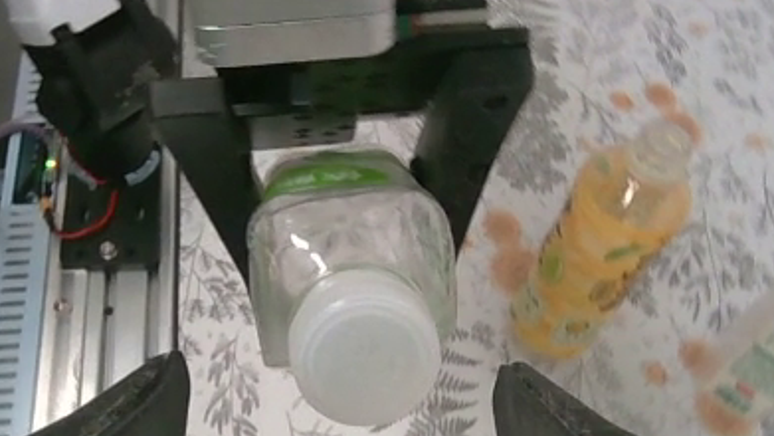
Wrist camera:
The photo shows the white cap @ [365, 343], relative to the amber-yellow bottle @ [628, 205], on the left.
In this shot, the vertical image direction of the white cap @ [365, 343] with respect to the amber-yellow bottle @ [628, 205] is down.
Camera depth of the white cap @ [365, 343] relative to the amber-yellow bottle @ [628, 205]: closer.
